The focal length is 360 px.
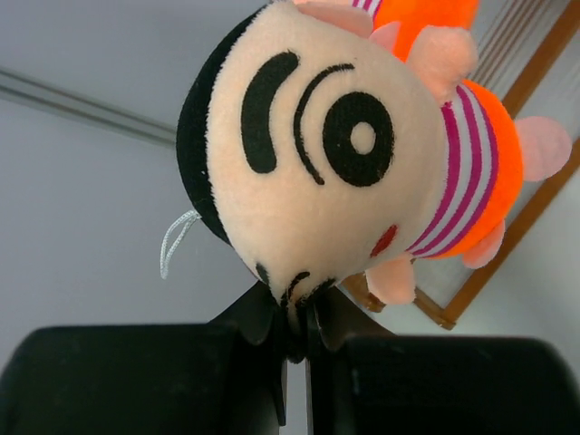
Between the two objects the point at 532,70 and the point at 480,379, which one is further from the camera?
the point at 532,70

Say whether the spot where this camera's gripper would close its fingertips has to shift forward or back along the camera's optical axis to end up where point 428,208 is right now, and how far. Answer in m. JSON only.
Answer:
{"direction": "back", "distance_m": 0.041}

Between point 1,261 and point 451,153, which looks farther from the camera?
point 1,261

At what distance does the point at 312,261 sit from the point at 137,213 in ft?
1.58

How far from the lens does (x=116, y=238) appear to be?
1.506 feet

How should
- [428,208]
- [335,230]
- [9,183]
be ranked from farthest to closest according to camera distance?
[9,183]
[428,208]
[335,230]

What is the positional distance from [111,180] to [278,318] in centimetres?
51.1

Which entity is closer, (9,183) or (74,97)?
(9,183)

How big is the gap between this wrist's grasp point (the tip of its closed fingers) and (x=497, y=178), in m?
0.10

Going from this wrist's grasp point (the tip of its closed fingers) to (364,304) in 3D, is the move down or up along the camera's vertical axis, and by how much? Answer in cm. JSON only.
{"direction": "down", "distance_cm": 8.2}

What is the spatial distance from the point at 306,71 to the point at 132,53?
53.6 cm

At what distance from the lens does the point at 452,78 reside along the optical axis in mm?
137

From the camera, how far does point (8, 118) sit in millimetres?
461

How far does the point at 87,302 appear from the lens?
384mm

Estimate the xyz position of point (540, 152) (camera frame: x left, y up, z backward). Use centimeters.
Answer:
(-11.3, 3.0, -16.0)

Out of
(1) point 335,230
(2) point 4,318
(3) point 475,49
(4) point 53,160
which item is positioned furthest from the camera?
(4) point 53,160

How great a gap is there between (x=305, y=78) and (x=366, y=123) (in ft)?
0.06

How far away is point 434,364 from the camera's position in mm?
32

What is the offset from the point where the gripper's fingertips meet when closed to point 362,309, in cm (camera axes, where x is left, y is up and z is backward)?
(-8.0, -8.9, -26.8)

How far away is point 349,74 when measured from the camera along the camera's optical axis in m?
0.08

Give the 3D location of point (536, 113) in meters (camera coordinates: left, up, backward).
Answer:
(-0.322, 0.139, -0.464)

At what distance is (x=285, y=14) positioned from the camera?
8.9 cm

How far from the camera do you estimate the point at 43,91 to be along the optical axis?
49.0 cm

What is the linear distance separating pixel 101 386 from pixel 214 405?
0.01m

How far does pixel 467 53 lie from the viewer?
0.13 m

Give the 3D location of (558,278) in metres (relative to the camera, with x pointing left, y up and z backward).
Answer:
(-0.319, -0.073, -0.422)
